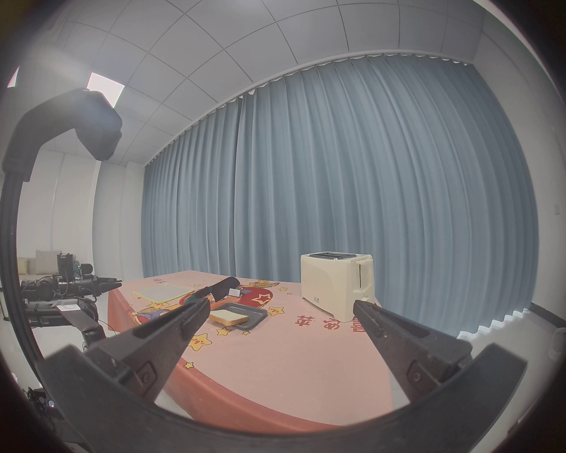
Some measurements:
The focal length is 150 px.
The range from the camera to the spot at [181, 220] is 1.96 m.
The depth of the spot at [185, 144] is 2.10 m.
The segment joining the spot at [299, 241] and the spot at [268, 267] has a length of 0.41 m.
The spot at [237, 202] sits 1.46 m from the camera.
